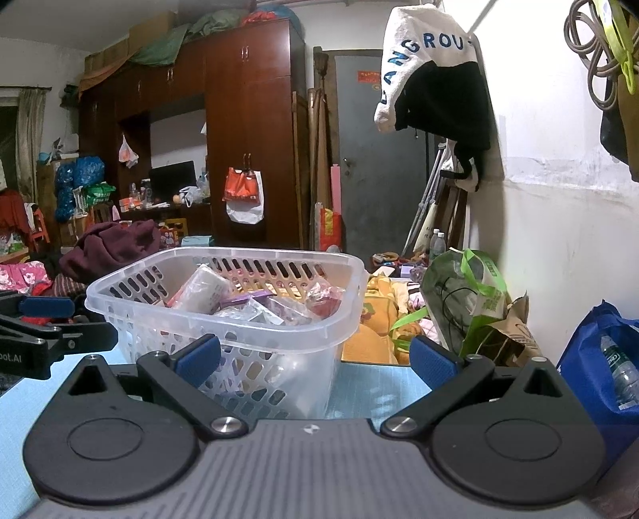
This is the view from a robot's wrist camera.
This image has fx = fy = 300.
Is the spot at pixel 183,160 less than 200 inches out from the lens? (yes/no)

Yes

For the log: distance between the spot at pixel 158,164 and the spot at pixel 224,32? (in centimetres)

168.5 centimetres

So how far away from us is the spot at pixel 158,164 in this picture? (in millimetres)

2943 millimetres

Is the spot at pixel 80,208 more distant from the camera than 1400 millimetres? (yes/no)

Yes

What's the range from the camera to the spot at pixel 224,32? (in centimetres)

192.9 centimetres

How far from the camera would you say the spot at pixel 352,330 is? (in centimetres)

21.0 centimetres

